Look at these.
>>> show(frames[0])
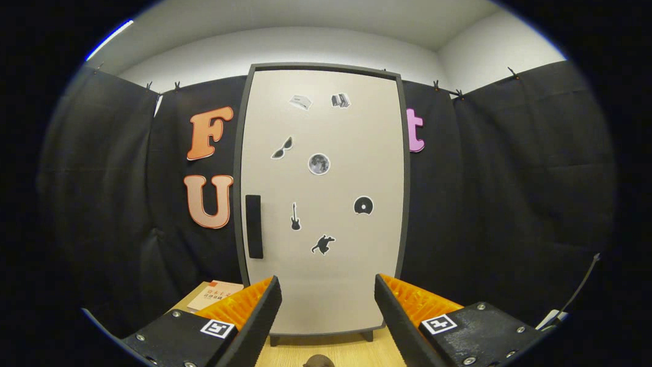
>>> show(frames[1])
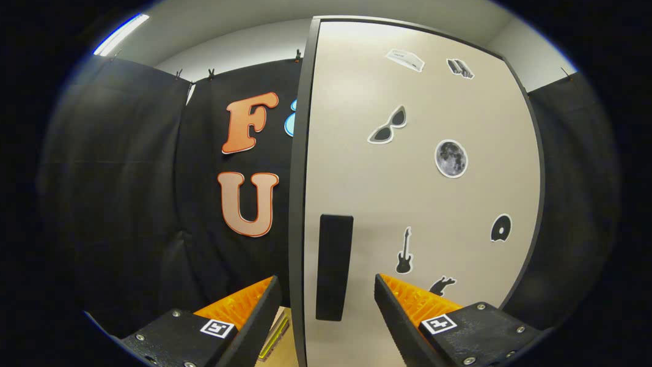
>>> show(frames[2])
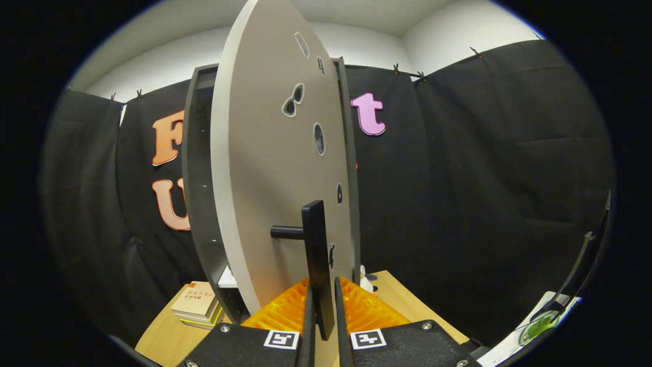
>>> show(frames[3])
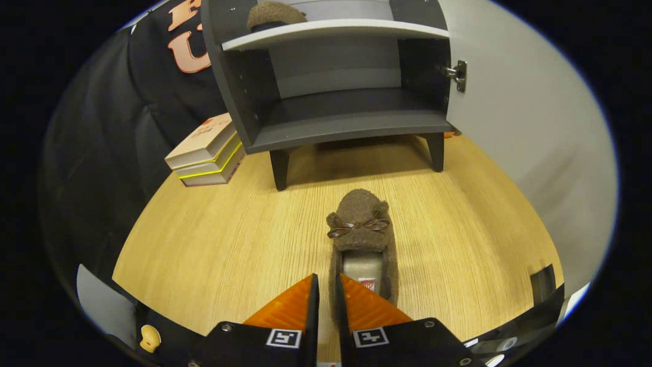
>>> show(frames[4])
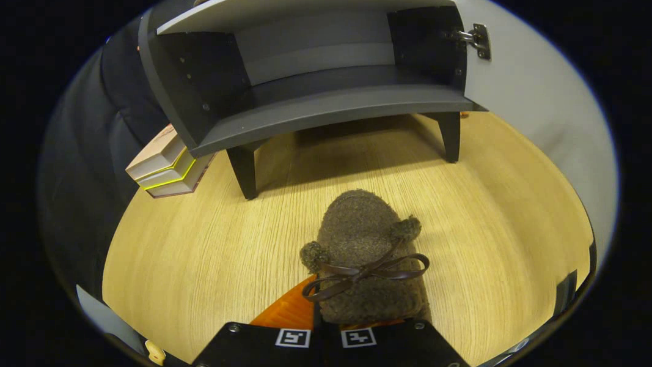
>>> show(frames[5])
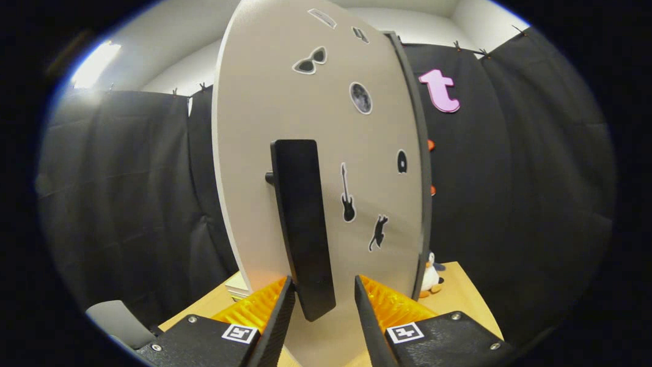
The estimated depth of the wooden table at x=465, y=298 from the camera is 17.4 inches.
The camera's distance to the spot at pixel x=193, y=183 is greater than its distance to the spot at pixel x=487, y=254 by 11.5 inches.
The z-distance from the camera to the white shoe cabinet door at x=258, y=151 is 4.9 inches.
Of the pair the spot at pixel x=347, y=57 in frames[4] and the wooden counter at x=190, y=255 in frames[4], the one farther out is the spot at pixel x=347, y=57 in frames[4].
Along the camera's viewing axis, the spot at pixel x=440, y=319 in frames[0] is 2.4 inches out.
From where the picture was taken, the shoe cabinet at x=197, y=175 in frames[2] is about 15.5 inches away.
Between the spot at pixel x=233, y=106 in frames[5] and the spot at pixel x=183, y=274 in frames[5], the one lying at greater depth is the spot at pixel x=183, y=274 in frames[5].
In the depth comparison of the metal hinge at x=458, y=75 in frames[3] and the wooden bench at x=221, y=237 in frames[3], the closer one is the metal hinge.
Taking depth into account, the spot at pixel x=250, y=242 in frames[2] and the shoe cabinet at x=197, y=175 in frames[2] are 15.0 inches apart.
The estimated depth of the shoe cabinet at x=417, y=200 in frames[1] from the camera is 7.3 inches.
